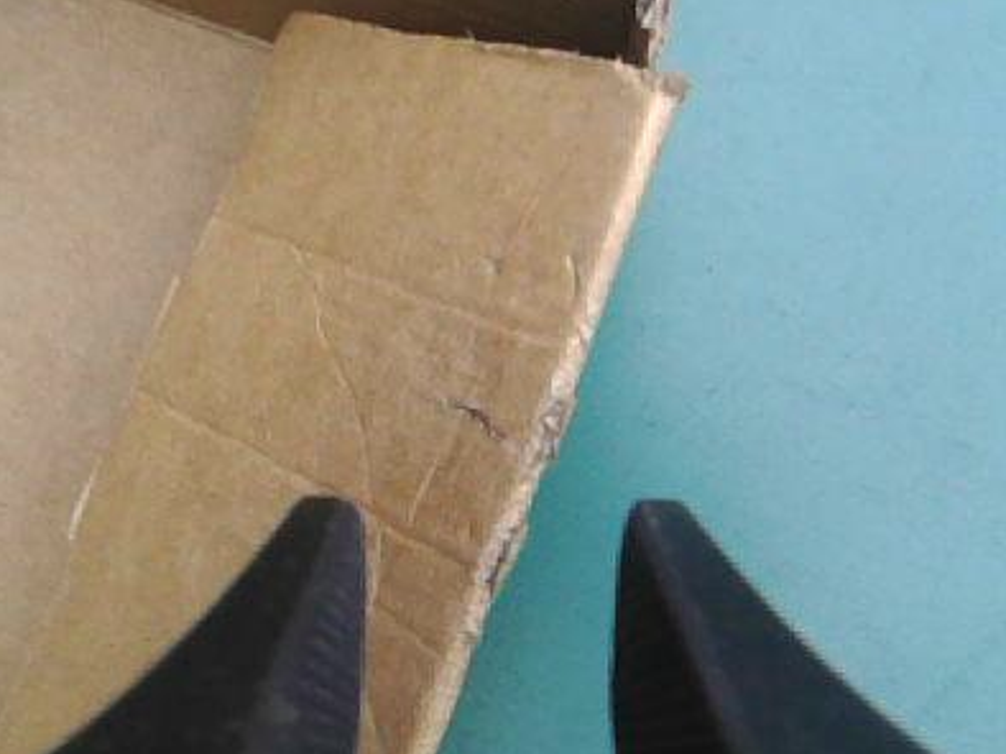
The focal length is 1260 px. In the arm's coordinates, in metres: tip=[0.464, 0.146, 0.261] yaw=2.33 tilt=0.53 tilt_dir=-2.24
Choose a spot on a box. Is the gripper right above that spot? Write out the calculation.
Box: pixel (151, 175)
Spot straight below the gripper: (540, 514)
Error right in the image ≈ -0.095 m
Error up in the image ≈ 0.080 m
Image right, in the arm's axes = (cos(yaw), sin(yaw)) = (cos(2.33), sin(2.33)) = (-0.688, 0.725)
Image up, in the arm's axes = (-sin(yaw), cos(yaw)) = (-0.725, -0.688)
Move = error right × image right + error up × image up = -0.095 × (-0.688, 0.725) + 0.080 × (-0.725, -0.688) = (0.007, -0.124) m
Target = tip + move = (0.464, 0.146) + (0.007, -0.124) = (0.471, 0.022) m
Distance to move = √(0.007² + (-0.124)²) = 0.124 m
Lined up (within 0.02 m)? 0.124 ≥ 0.02, so no
